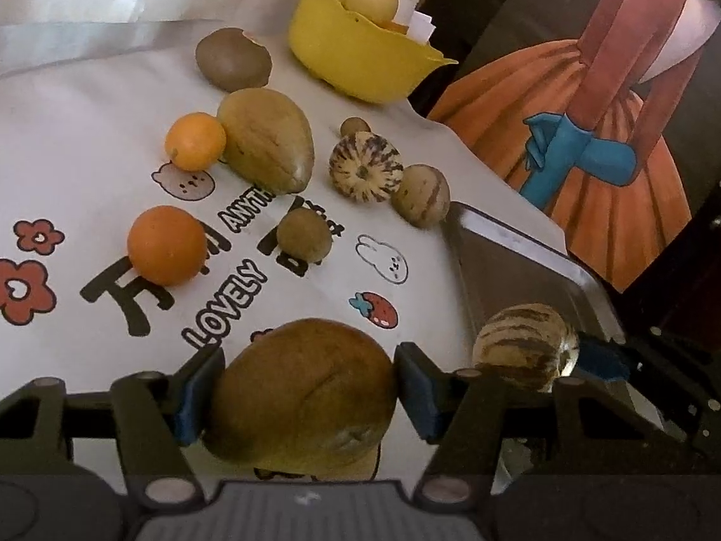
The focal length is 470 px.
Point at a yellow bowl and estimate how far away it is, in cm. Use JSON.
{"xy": [373, 63], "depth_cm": 48.2}
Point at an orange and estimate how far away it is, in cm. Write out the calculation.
Location: (168, 253)
Opposite edges: (132, 225), (202, 267)
Apparent span = sqrt((202 - 132)**2 + (267 - 225)**2) = 82 px
Actual span ~ 3.3 cm
Distance from the camera = focal length * actual span / apparent span = 470 * 3.3 / 82 = 18.9 cm
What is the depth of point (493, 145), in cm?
85.8
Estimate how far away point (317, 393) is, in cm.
11.4
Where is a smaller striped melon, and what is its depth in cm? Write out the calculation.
Location: (366, 167)
Opposite edges: (331, 154), (400, 180)
Apparent span = sqrt((400 - 331)**2 + (180 - 154)**2) = 74 px
Actual span ~ 5.1 cm
Distance from the camera = focal length * actual span / apparent span = 470 * 5.1 / 74 = 32.4 cm
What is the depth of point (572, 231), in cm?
87.5
